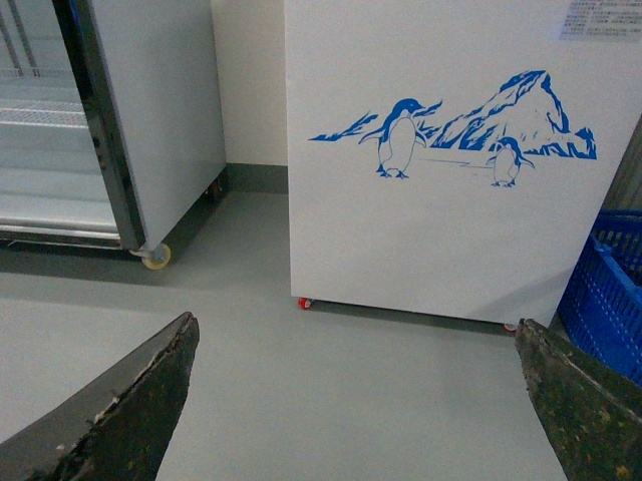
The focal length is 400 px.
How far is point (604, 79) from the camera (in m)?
0.539
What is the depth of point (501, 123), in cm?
58.7
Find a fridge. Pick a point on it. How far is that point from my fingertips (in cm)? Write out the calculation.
Where the fingertips would meet: pixel (356, 330), depth ≈ 10.2 cm
Fridge: pixel (459, 129), depth ≈ 59.8 cm
Ahead = object depth − fingertip depth = 59.8 − 10.2 = 49.6 cm
Right of the fingertips ≈ 20.0 cm
Down from the fingertips ≈ -19.6 cm
Straight-line distance = √(ahead² + right² + down²) = √(49.6² + 20.0² + (-19.6)²) = 57.0 cm
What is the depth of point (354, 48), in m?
0.580
